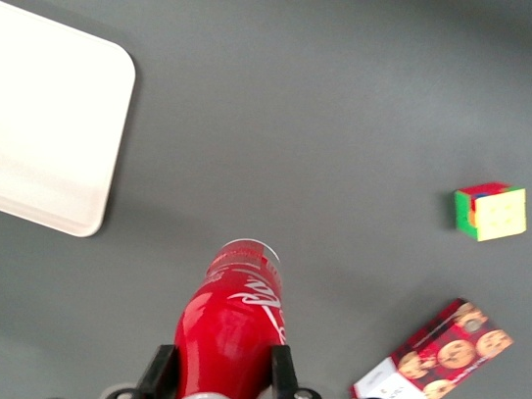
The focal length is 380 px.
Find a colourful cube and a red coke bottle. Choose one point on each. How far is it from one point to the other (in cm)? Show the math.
Colourful cube: pixel (490, 211), depth ≈ 47.2 cm
Red coke bottle: pixel (230, 324), depth ≈ 15.1 cm
Difference in the image plane ≈ 32.4 cm
Depth difference = 47.2 − 15.1 = 32.1 cm
Total distance = √(difference in the image plane² + depth difference²) = √(32.4² + 32.1²) = 45.6 cm
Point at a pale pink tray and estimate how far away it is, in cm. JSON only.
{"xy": [13, 118], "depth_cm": 50.9}
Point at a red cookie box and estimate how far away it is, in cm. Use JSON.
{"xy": [431, 358], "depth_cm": 55.9}
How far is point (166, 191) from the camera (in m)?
0.534
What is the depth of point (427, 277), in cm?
56.0
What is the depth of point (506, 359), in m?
0.597
